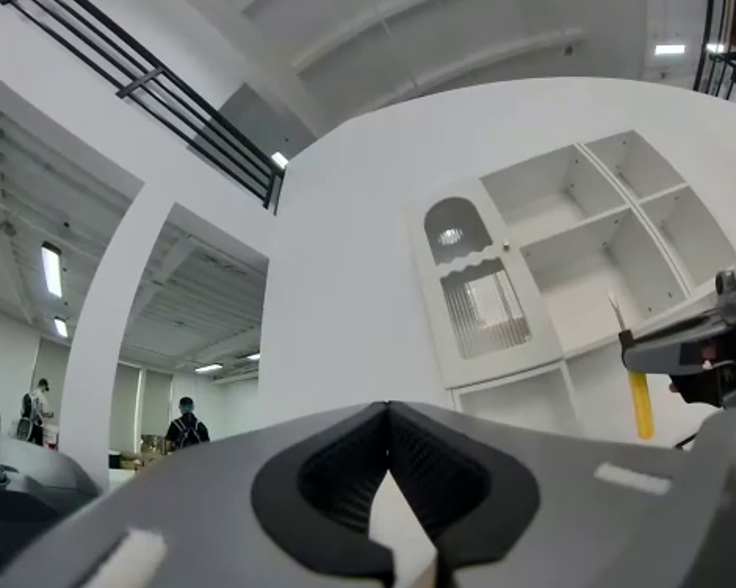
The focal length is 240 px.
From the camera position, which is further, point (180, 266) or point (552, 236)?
point (180, 266)

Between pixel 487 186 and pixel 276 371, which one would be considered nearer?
pixel 487 186

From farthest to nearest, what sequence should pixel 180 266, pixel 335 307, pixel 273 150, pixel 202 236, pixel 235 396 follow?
pixel 235 396, pixel 273 150, pixel 180 266, pixel 202 236, pixel 335 307

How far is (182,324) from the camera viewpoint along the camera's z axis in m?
3.072

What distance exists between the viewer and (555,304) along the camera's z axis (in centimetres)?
67.4

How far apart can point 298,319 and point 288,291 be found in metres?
0.239

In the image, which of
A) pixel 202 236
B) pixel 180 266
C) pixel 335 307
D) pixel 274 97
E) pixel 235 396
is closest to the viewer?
pixel 335 307

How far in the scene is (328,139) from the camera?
2.152 m

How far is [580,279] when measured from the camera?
64.5 cm

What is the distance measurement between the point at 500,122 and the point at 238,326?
12.556 feet

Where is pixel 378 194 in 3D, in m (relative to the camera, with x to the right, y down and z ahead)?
(0.054, -0.585, 1.323)

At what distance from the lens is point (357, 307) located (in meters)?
1.088

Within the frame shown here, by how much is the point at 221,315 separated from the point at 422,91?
503.9 cm

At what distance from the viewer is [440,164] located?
115.5 cm

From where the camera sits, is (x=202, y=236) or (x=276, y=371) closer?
(x=276, y=371)

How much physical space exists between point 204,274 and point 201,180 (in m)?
1.148

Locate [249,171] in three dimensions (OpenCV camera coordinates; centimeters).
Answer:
(-114.9, -116.7, 201.3)

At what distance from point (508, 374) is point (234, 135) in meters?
2.802

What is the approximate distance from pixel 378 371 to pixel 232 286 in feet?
7.128

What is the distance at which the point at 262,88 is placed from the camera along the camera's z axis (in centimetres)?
246.9

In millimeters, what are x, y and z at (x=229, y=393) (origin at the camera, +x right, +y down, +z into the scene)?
(-3266, 2320, 4964)

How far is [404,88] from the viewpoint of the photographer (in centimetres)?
345.9

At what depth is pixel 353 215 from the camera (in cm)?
137.6
